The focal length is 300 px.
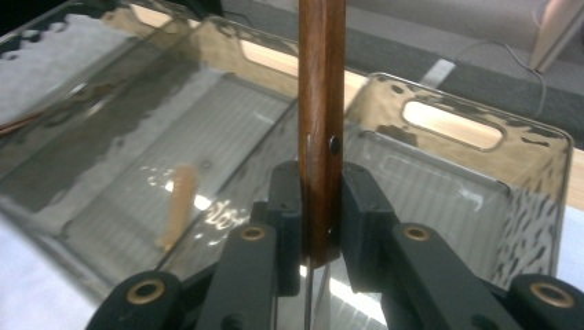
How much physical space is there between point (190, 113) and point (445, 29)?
5.413 feet

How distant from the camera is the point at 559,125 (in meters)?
1.193

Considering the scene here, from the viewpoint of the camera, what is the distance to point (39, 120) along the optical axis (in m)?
0.255

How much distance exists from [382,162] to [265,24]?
5.207 ft

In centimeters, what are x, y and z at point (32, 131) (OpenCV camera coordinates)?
(-22.1, -2.9, 25.4)

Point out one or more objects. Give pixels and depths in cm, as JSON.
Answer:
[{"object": "riveted handle", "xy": [321, 103], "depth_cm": 7.4}]

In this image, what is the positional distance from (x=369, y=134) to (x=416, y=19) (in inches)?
63.55

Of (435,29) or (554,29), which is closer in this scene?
(554,29)

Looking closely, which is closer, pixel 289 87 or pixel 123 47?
pixel 289 87

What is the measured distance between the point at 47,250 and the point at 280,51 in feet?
0.952

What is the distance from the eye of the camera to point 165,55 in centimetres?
30.3

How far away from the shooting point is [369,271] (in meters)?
0.072

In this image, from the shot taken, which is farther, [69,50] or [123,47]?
[123,47]

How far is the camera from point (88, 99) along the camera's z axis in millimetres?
283

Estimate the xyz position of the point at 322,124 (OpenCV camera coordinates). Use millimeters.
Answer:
(8, -10, 74)

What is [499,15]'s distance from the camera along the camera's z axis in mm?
1598

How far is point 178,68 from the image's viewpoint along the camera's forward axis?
1.059 ft

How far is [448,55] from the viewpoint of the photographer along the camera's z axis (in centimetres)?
144.3
